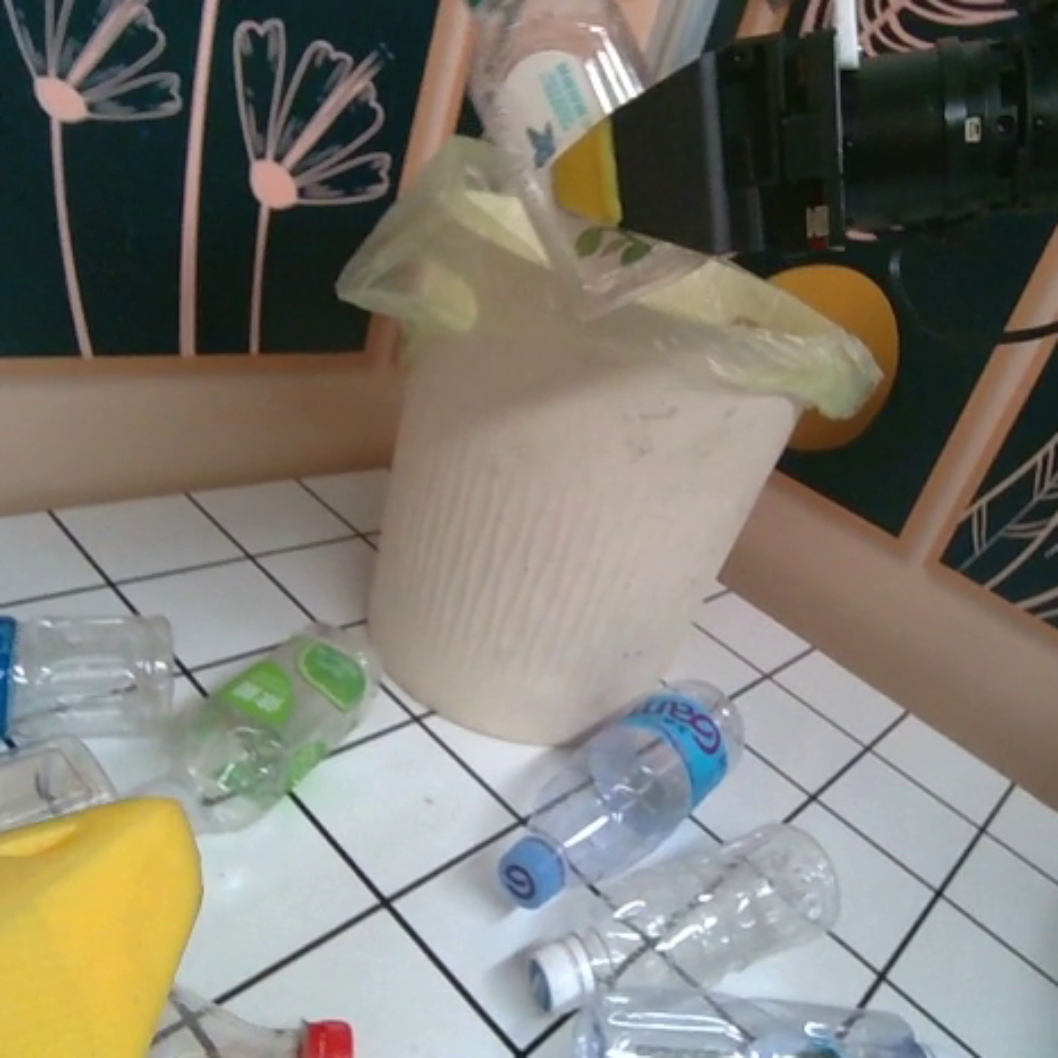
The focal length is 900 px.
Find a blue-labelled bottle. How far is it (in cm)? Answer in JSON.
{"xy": [660, 757], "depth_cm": 51.1}
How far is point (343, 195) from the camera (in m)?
0.704
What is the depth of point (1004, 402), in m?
0.766
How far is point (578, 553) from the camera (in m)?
0.514
